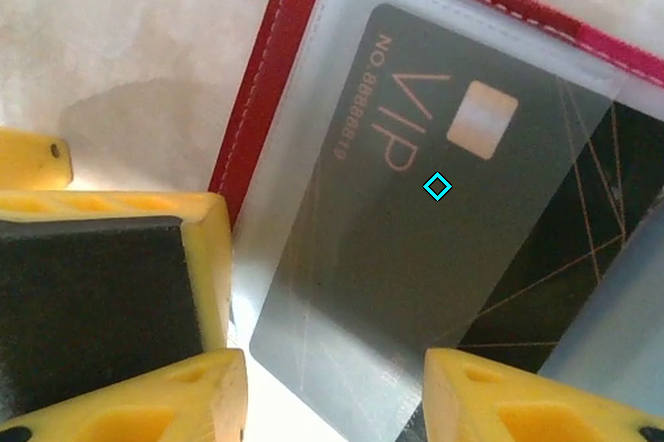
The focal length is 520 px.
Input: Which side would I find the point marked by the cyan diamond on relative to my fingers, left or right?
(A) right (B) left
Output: A
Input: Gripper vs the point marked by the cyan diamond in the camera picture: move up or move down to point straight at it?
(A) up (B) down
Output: A
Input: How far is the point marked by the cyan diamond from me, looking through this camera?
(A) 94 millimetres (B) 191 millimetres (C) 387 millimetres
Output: A
